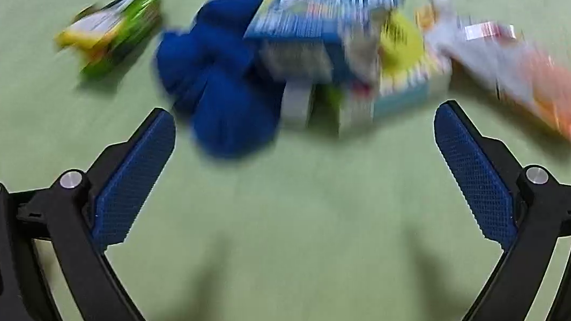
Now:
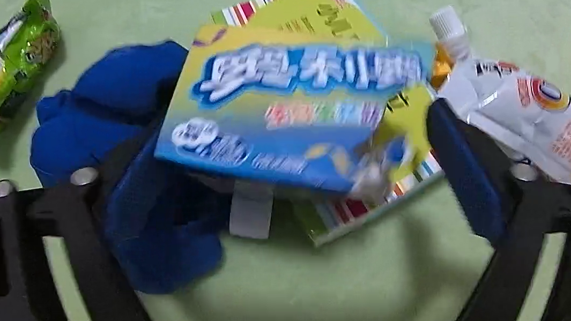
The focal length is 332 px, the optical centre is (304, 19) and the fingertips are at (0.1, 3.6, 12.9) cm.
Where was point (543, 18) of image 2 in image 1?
[538, 8]
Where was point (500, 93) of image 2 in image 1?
[469, 34]
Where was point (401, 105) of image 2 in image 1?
[400, 41]
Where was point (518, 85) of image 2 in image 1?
[482, 28]
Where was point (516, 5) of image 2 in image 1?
out of view
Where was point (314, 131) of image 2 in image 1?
[334, 18]
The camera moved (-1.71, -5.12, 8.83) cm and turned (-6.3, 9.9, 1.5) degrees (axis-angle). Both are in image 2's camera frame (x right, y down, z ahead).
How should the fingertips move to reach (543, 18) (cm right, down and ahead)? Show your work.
In image 1: (538, 8)
Lens distortion: noticeable, but triangulation still works here
Corrected for the turn = (538, 8) rotated by (6.3, -9.9, -1.5) degrees = (462, -31)
Shift in x = 462 - 543 = -81 px
Pixels from centre = 462 - 304 = 158 px
Depth = (focal length * move right - pixels from centre * move ahead) / shift = (332 * (-1.71) - 158 * 8.83) / (-81) = (-567.72 - 1395.14) / (-81) = -1962.86 / (-81) = 24.2 cm
Right of the camera ≈ 21.6 cm
Down from the camera ≈ -0.1 cm
Offset = (right, down, depth) - fingertips = (21.6, -0.1, 24.2) - (0.1, 3.6, 12.9) = (21.5, -3.7, 11.3) cm
Is that point where the fingertips would close? no
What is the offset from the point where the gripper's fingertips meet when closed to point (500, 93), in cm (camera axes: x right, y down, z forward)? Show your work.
In image 1: (469, 34)
Lens distortion: too large to triangulate
Depth ≈ 13.7 cm
Right of the camera ≈ 9.5 cm
Down from the camera ≈ 3.6 cm
Offset = (right, down, depth) - fingertips = (9.5, 3.6, 13.7) - (0.1, 3.6, 12.9) = (9.4, 0.0, 0.8) cm
Is that point where the fingertips would close? no
